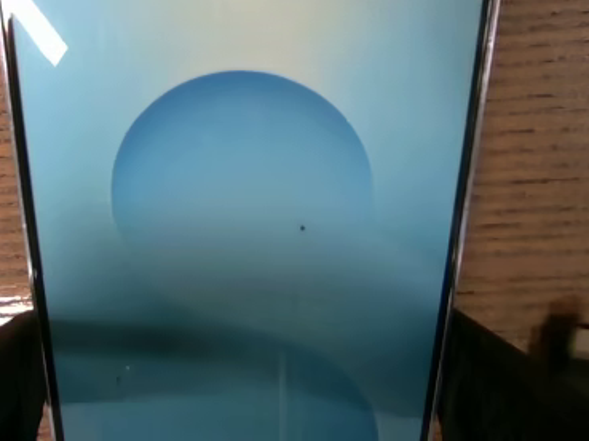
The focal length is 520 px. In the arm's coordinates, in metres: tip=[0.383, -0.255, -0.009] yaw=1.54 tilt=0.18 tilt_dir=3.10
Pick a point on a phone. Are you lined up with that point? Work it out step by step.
Phone: pixel (243, 106)
Going straight down, the gripper lands at: (239, 338)
Error right in the image ≈ 0.000 m
Error up in the image ≈ 0.045 m
Image right, in the arm's axes = (cos(yaw), sin(yaw)) = (cos(1.54), sin(1.54)) = (0.031, 1.000)
Image up, in the arm's axes = (-sin(yaw), cos(yaw)) = (-1.000, 0.031)
Move = error right × image right + error up × image up = 0.000 × (0.031, 1.000) + 0.045 × (-1.000, 0.031) = (-0.045, 0.001) m
Goal = tip + move = (0.383, -0.255) + (-0.045, 0.001) = (0.338, -0.254) m
Distance to move = √((-0.045)² + 0.001²) = 0.045 m
Lined up (within 0.02 m)? 0.045 ≥ 0.02, so no
